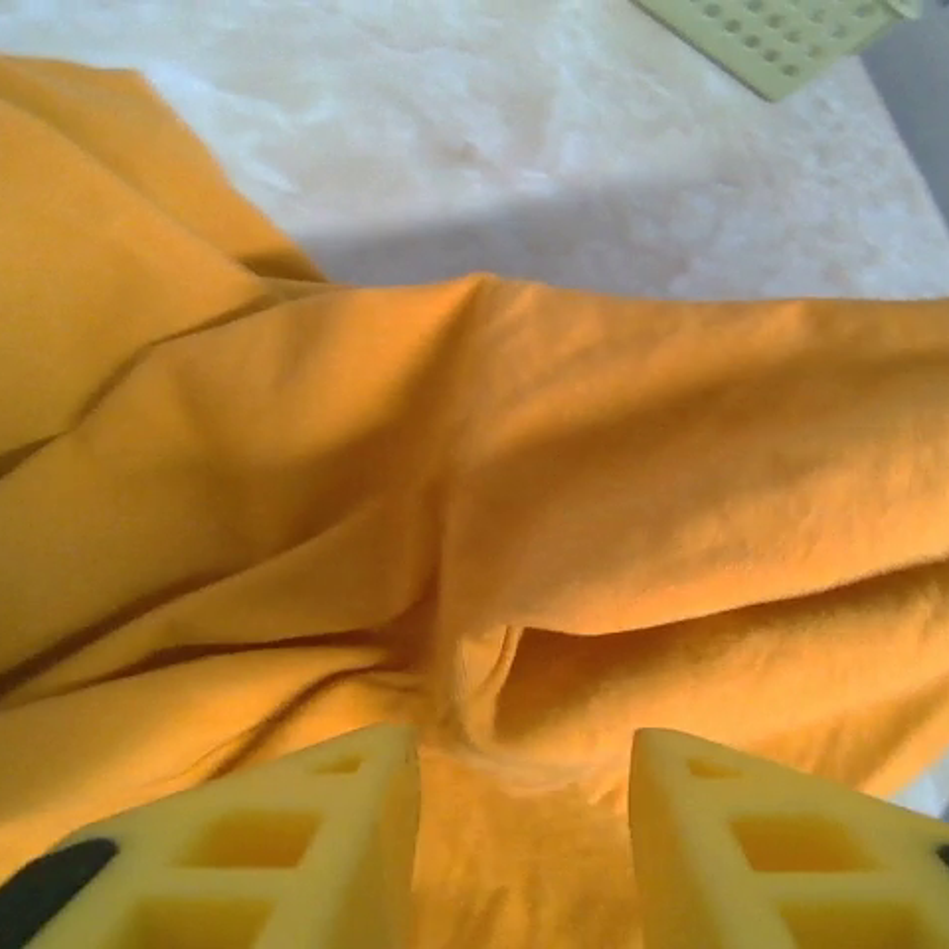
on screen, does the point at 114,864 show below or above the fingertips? Below.
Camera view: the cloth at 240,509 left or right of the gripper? Left.
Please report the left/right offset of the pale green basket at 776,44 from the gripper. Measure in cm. Right by 13 cm.
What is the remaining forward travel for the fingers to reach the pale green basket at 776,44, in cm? 41 cm.
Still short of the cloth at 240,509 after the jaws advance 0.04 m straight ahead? Yes.
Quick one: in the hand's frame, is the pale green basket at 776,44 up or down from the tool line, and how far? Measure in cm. Up by 10 cm.
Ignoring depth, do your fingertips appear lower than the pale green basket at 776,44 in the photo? Yes.
